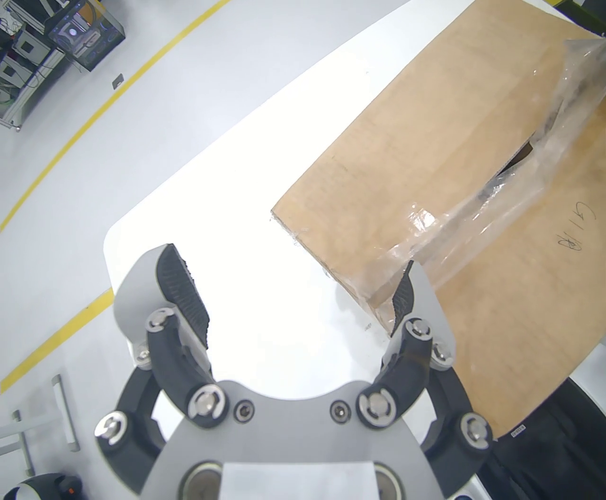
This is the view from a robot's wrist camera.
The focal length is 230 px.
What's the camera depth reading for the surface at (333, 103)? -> 39.1 centimetres.
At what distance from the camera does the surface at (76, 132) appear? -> 177.7 centimetres.
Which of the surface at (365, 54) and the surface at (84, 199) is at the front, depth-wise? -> The surface at (365, 54).
